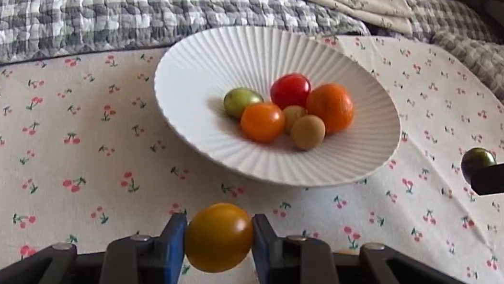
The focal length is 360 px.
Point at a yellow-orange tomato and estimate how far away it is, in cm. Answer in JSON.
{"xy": [219, 237], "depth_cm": 13.3}
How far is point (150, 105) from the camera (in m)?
0.31
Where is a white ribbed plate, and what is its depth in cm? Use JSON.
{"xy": [195, 65], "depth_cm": 31.9}
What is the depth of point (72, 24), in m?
0.35
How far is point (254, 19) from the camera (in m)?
0.41
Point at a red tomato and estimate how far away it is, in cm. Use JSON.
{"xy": [290, 89], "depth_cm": 30.4}
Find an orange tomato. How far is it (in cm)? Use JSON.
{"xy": [262, 123], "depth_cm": 27.4}
